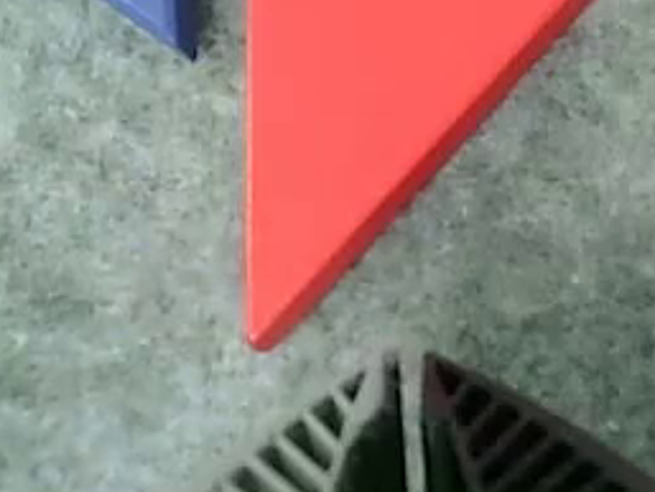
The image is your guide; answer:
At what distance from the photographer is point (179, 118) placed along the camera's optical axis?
174 mm

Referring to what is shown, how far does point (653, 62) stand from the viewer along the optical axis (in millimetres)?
153

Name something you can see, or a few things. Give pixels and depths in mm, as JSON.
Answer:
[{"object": "red triangle", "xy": [370, 24], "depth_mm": 157}]

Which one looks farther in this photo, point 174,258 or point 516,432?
point 174,258

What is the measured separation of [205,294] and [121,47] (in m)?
0.041

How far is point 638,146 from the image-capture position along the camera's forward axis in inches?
5.95

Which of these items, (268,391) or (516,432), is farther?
(268,391)

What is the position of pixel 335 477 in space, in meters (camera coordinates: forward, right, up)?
(0.109, 0.001, -0.021)

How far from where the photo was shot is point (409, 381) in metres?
0.154

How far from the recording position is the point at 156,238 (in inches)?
6.72

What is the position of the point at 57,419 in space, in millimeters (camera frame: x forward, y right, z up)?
(169, -37, -24)

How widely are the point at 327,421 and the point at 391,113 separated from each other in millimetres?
49

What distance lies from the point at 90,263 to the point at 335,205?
0.040 meters

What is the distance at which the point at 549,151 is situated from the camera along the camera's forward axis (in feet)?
0.508

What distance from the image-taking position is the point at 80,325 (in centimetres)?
17.1

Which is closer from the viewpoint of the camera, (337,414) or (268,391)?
(337,414)

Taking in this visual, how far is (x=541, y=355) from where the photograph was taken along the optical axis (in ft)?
0.491

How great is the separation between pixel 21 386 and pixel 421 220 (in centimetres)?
6.1
